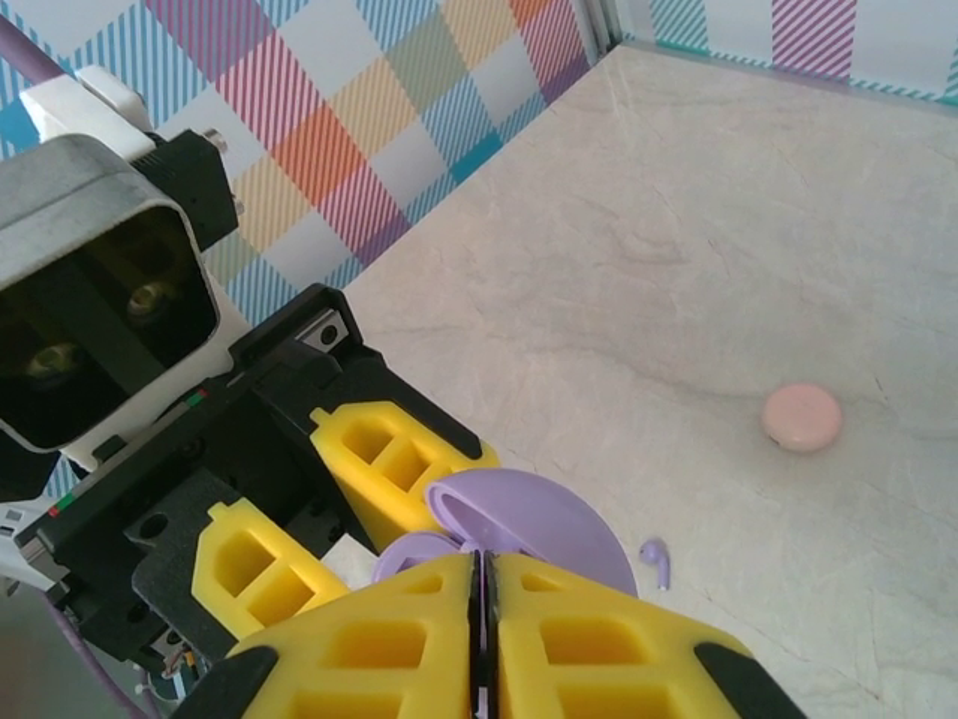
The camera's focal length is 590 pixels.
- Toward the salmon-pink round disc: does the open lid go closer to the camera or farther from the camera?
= farther
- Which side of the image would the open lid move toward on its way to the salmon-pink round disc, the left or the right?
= right
